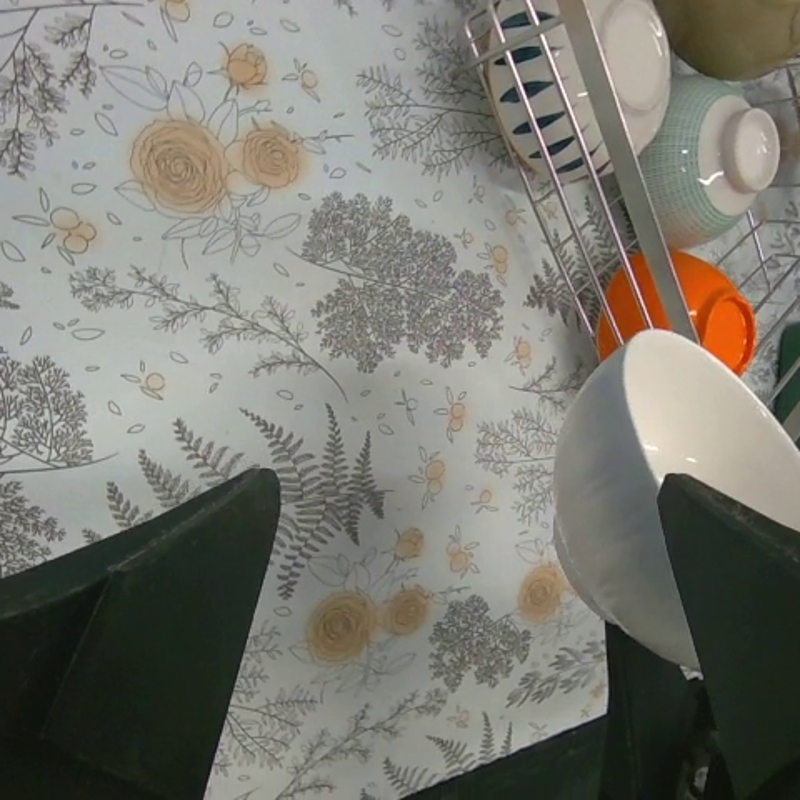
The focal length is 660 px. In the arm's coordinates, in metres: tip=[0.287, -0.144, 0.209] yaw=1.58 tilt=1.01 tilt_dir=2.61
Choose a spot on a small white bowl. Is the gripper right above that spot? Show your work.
Small white bowl: pixel (629, 25)
Spot straight below the gripper: (204, 423)
Offset right in the image ≈ 0.177 m
Offset up in the image ≈ 0.195 m
Image right, in the arm's axes = (cos(yaw), sin(yaw)) = (cos(1.58), sin(1.58)) = (-0.009, 1.000)
Image up, in the arm's axes = (-sin(yaw), cos(yaw)) = (-1.000, -0.009)
Move = offset right × image right + offset up × image up = 0.177 × (-0.009, 1.000) + 0.195 × (-1.000, -0.009) = (-0.197, 0.175) m
New position = tip + move = (0.287, -0.144) + (-0.197, 0.175) = (0.090, 0.031) m
Length of the move = √((-0.197)² + 0.175²) = 0.264 m
Lined up (within 0.02 m)? 0.264 ≥ 0.02, so no
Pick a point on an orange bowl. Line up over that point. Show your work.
Orange bowl: pixel (722, 315)
Spot straight below the gripper: (204, 423)
Offset right in the image ≈ 0.276 m
Offset up in the image ≈ 0.057 m
Image right, in the arm's axes = (cos(yaw), sin(yaw)) = (cos(1.58), sin(1.58)) = (-0.009, 1.000)
Image up, in the arm's axes = (-sin(yaw), cos(yaw)) = (-1.000, -0.009)
Move = offset right × image right + offset up × image up = 0.276 × (-0.009, 1.000) + 0.057 × (-1.000, -0.009) = (-0.059, 0.275) m
New position = tip + move = (0.287, -0.144) + (-0.059, 0.275) = (0.228, 0.131) m
Length of the move = √((-0.059)² + 0.275²) = 0.281 m
Lined up already (within 0.02 m)? 0.281 ≥ 0.02, so no
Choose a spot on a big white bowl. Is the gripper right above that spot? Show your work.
Big white bowl: pixel (662, 409)
Spot straight below the gripper: (204, 423)
Offset right in the image ≈ 0.114 m
Offset up in the image ≈ 0.011 m
Image right, in the arm's axes = (cos(yaw), sin(yaw)) = (cos(1.58), sin(1.58)) = (-0.009, 1.000)
Image up, in the arm's axes = (-sin(yaw), cos(yaw)) = (-1.000, -0.009)
Move = offset right × image right + offset up × image up = 0.114 × (-0.009, 1.000) + 0.011 × (-1.000, -0.009) = (-0.012, 0.114) m
New position = tip + move = (0.287, -0.144) + (-0.012, 0.114) = (0.275, -0.030) m
Length of the move = √((-0.012)² + 0.114²) = 0.115 m
Lined up (within 0.02 m)? 0.115 ≥ 0.02, so no
